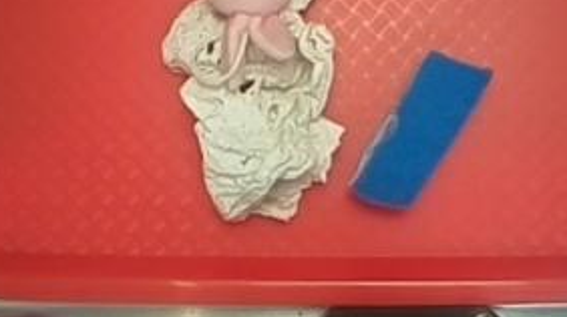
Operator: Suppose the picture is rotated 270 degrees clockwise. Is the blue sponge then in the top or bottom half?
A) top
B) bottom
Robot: A) top
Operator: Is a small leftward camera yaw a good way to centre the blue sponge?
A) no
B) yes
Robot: A) no
